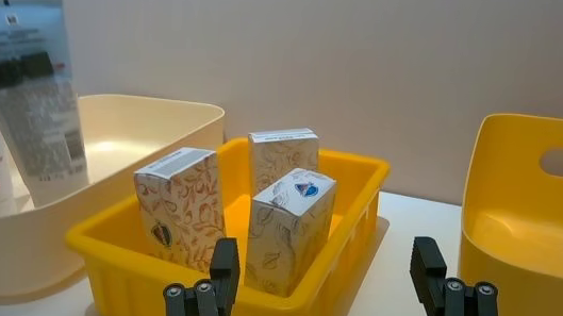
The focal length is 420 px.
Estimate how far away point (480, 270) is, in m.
0.201
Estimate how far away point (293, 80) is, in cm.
51.9
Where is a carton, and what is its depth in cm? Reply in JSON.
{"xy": [177, 188], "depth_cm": 30.5}
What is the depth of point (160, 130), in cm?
61.4
